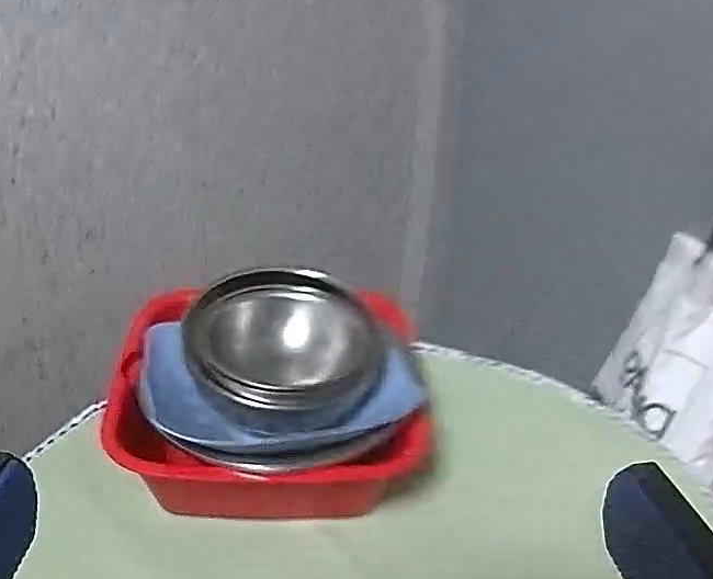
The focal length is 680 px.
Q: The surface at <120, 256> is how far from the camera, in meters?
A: Roughly 0.988 m
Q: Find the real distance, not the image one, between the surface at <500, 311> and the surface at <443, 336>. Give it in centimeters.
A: Roughly 19.9 cm
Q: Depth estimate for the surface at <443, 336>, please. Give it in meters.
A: Roughly 1.631 m
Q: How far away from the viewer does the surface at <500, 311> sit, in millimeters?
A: Roughly 1475 mm
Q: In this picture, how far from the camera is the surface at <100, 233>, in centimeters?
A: Roughly 94.5 cm
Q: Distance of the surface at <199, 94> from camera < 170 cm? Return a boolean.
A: True
